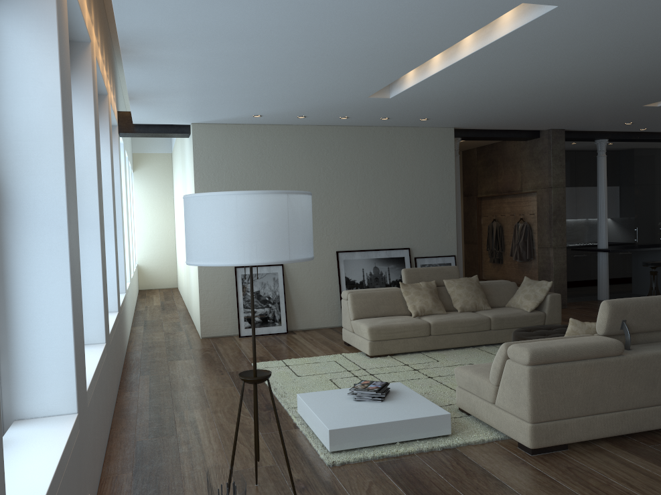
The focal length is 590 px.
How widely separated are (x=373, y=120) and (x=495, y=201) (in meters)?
4.29

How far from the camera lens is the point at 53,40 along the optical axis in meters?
2.78

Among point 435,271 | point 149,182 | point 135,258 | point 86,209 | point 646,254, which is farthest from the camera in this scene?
point 149,182

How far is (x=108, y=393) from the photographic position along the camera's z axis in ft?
15.0

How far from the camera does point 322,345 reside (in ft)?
24.8

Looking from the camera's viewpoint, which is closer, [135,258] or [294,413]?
[294,413]

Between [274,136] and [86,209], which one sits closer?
[86,209]

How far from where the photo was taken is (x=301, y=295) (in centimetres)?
869

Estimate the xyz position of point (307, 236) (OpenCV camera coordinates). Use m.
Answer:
(-0.12, -0.06, 3.14)

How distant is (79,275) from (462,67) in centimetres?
407

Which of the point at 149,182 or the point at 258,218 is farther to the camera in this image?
the point at 149,182

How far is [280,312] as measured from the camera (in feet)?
27.8

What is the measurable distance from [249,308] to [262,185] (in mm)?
1760

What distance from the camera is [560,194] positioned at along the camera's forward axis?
9935 millimetres

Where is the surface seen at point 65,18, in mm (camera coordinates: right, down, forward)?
(-1369, -1187, 3071)

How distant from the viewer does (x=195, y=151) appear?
8196 mm

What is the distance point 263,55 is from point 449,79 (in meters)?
2.11

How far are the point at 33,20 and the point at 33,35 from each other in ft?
0.22

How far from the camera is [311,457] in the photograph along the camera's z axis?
3949 mm

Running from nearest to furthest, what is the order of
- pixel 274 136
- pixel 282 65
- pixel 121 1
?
pixel 121 1, pixel 282 65, pixel 274 136

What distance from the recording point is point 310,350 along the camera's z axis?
288 inches

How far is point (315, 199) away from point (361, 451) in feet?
17.0

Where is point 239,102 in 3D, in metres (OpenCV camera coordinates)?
(-1.06, -1.69, 6.93)
